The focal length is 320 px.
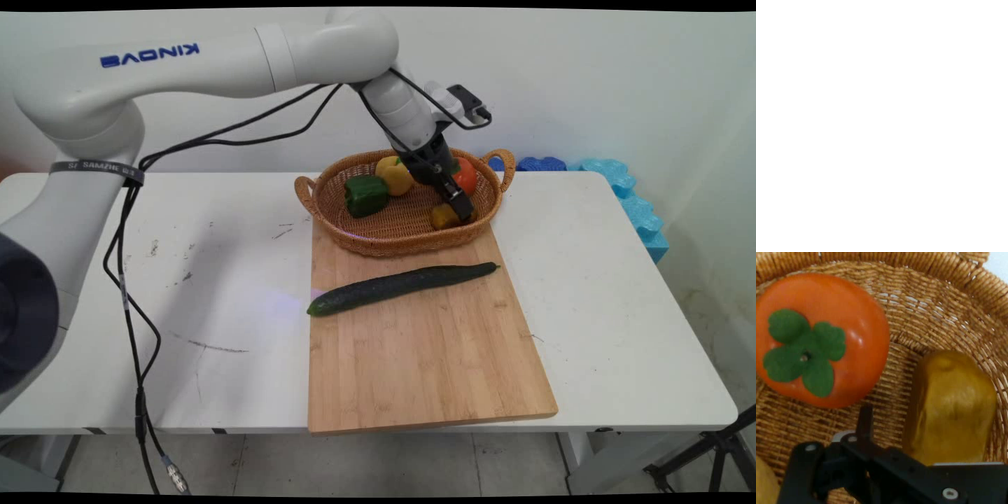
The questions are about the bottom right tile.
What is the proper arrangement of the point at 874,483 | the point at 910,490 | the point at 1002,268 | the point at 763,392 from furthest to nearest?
1. the point at 1002,268
2. the point at 763,392
3. the point at 874,483
4. the point at 910,490

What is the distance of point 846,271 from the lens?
0.708ft

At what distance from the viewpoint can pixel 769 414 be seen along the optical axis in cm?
24.7

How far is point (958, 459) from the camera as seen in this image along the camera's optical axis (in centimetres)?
19.0

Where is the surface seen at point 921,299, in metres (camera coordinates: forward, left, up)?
(0.230, -0.029, 0.057)

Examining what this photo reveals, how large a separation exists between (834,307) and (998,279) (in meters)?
0.097

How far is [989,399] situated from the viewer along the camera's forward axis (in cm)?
19.8

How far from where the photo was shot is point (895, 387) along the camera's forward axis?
24.9 cm

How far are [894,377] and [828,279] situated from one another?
0.315 feet

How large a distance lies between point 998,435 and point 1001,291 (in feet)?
0.340

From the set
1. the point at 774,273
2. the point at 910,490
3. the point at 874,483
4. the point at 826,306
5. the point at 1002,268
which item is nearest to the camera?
the point at 910,490

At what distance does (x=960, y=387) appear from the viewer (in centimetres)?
19.6

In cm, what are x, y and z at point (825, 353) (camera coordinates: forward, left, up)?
(18.2, 3.2, 1.4)

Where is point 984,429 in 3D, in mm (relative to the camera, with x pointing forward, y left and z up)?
(195, -63, -32)

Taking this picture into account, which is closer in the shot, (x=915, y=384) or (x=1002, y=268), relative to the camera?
(x=915, y=384)

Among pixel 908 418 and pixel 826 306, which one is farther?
pixel 908 418

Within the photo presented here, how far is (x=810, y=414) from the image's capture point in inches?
9.73

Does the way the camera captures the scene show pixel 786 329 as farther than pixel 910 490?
Yes

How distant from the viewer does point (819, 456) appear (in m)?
0.125

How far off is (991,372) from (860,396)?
0.315 ft

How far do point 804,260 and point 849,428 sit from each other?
0.401 feet

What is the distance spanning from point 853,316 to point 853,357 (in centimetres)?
2.3

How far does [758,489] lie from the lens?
19.0 centimetres
